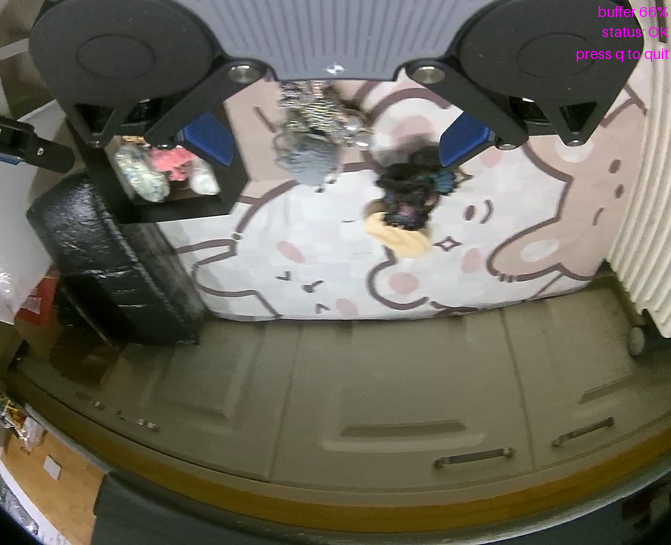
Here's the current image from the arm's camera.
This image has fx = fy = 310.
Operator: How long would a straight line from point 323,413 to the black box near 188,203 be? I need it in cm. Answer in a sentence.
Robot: The black box near 188,203 lies at a distance from point 323,413 of about 34.0 centimeters.
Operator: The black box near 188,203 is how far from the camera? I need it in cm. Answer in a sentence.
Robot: The distance from the camera to the black box near 188,203 is 35.7 centimeters.
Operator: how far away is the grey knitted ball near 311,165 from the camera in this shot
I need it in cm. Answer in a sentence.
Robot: Seen from the camera, the grey knitted ball near 311,165 lies at a depth of 29.2 centimeters.
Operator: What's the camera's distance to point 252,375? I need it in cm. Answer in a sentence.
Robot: The camera is separated from point 252,375 by 47.1 centimeters.
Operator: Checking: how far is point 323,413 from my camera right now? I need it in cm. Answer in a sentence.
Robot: The z-distance from the camera to point 323,413 is 40.0 centimeters.
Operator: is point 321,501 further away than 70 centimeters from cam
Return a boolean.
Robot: false
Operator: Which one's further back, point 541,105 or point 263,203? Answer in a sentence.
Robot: Of point 541,105 and point 263,203, the more remote from the camera is point 263,203.
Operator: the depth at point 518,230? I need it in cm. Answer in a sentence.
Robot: Point 518,230 sits 37.7 centimeters from the camera.
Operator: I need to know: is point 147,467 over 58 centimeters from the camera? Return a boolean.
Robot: false
